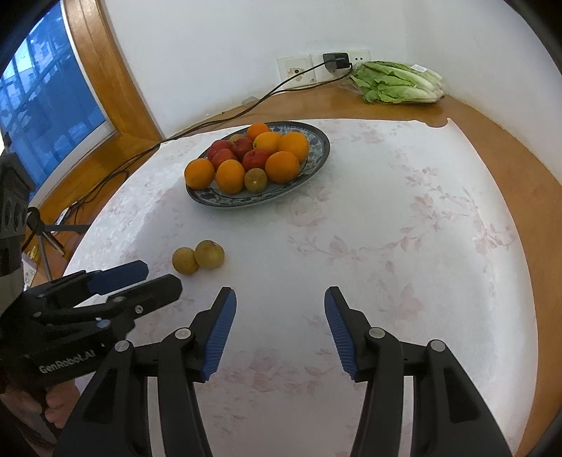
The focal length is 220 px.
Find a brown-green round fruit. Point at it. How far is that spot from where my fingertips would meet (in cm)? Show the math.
Where the fingertips would meet: pixel (282, 296), depth ~ 12.9 cm
Brown-green round fruit: pixel (209, 254), depth ~ 16.5 cm
Ahead = object depth - fingertip depth = 16.5 - 12.9 = 3.6 cm
Right of the fingertips ~ -5.6 cm
Down from the fingertips ~ -2.2 cm
Straight-line distance = sqrt(ahead**2 + right**2 + down**2) = sqrt(3.6**2 + (-5.6)**2 + (-2.2)**2) = 7.0 cm
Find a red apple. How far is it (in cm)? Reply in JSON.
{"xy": [225, 154], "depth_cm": 22.8}
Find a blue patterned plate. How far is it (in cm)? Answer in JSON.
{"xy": [211, 195], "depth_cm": 22.6}
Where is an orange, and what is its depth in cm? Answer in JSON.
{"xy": [200, 172], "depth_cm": 21.5}
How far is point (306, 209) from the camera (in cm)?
19.5
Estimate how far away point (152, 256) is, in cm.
20.3
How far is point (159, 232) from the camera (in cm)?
22.3
